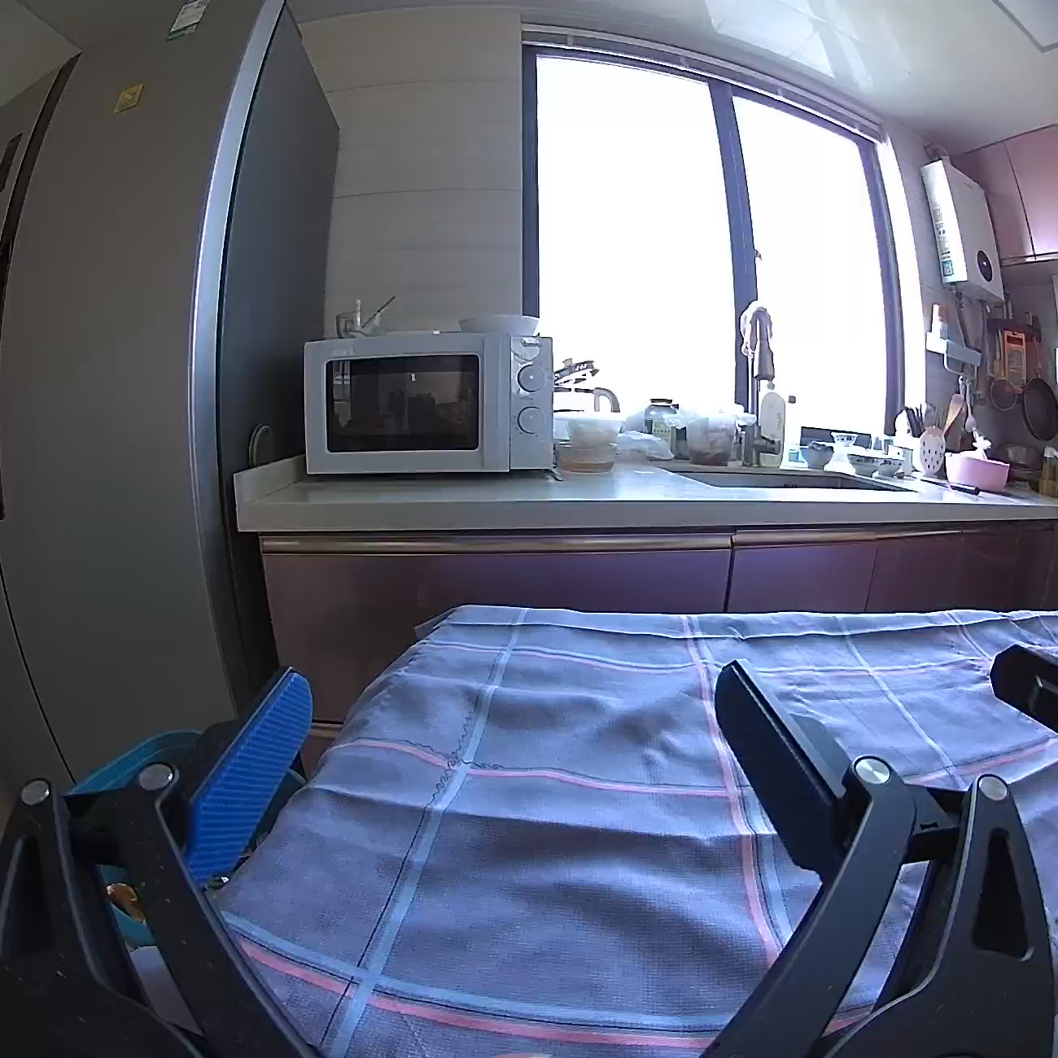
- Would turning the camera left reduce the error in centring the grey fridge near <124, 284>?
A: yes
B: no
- A
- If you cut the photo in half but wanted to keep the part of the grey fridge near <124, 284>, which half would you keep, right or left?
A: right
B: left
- B
